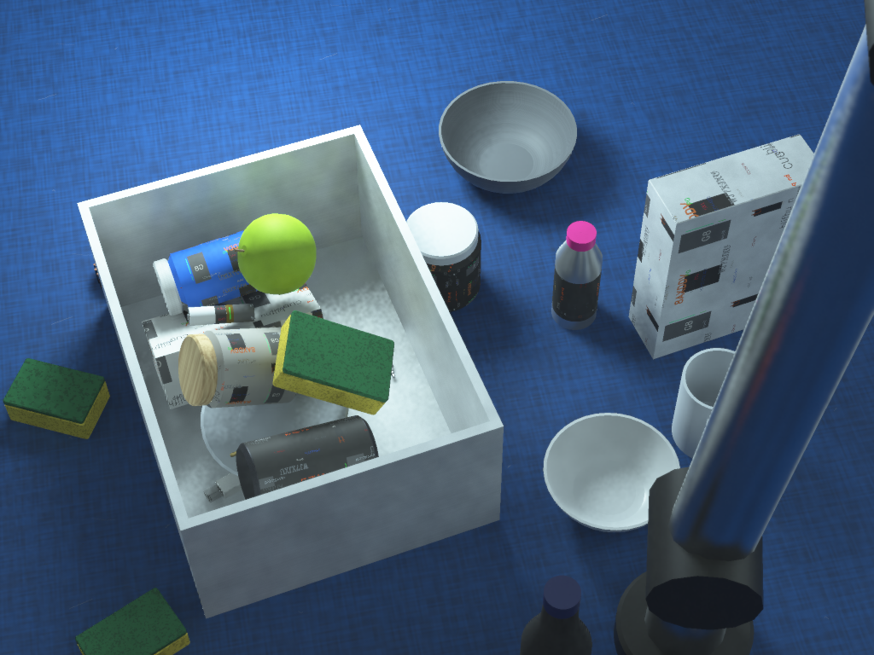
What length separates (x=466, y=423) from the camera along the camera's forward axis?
4.990ft

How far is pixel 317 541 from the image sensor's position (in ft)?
4.771

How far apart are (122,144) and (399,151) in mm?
327

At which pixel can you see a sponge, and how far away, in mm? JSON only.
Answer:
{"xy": [334, 362], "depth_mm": 1489}

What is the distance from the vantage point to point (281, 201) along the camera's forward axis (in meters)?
1.673

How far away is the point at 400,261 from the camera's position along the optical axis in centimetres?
159.6

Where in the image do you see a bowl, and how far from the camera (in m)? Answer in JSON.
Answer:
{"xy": [607, 470], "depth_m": 1.580}

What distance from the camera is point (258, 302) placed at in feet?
5.331

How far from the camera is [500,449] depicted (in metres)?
1.445

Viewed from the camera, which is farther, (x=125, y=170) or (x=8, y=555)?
(x=125, y=170)

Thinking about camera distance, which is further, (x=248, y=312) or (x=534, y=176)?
(x=534, y=176)

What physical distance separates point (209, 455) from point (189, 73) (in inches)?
21.93

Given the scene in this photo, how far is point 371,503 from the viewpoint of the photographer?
143.7cm

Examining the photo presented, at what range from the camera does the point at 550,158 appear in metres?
1.821

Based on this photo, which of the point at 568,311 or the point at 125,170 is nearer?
the point at 568,311

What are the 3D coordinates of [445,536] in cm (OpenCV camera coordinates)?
(0.8, 20.5, 153.8)

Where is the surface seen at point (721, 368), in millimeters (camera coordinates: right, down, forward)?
(286, 41, 1578)

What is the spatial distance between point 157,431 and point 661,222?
519 millimetres

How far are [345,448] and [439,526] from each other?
0.442 feet
